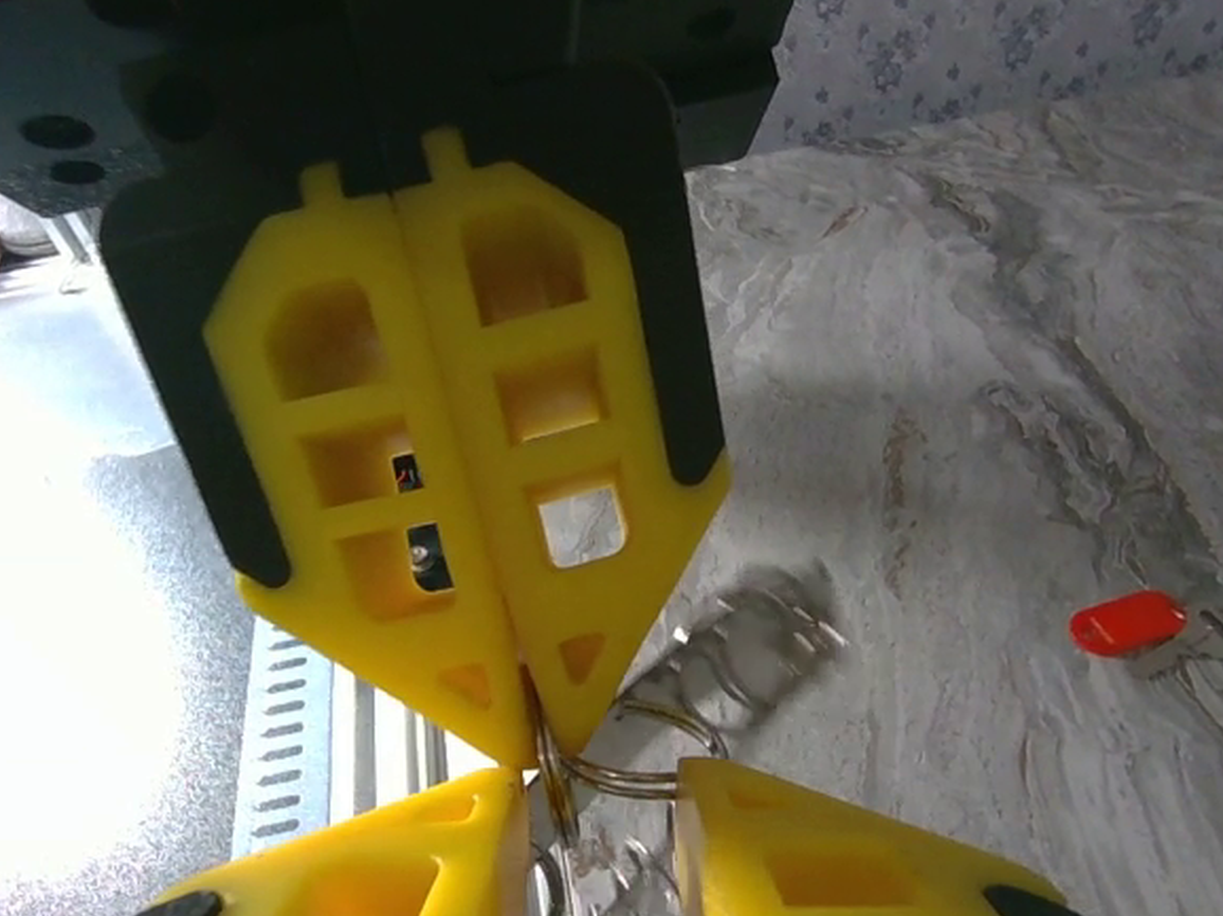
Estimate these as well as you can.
If the hand sits mid-frame, which side of it, left or right, has less room to spare because of the red key at pixel [1137, 620]?
1) left 2) right
Answer: 2
Which half of the photo would a careless crop have to discard to lose the silver key at pixel [1213, 637], right or left?
1) left 2) right
Answer: 2
Which way should the silver key at pixel [1213, 637] slide to reach the nearer side edge of the photo, right or left?
1) right 2) left
Answer: 1
